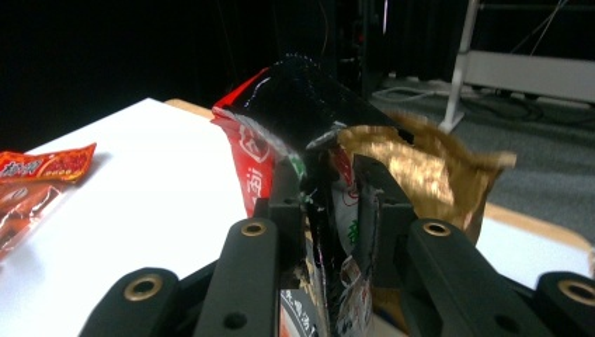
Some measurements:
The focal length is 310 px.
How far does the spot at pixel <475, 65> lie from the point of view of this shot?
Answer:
Around 55.1in.
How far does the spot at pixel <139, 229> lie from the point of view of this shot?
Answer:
Around 14.7in.
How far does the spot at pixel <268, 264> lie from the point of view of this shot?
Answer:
Around 2.4in.
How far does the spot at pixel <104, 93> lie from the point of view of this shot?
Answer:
Around 48.6in.
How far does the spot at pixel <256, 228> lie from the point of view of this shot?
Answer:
Around 2.9in.
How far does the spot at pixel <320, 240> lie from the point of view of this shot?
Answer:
Around 3.4in.
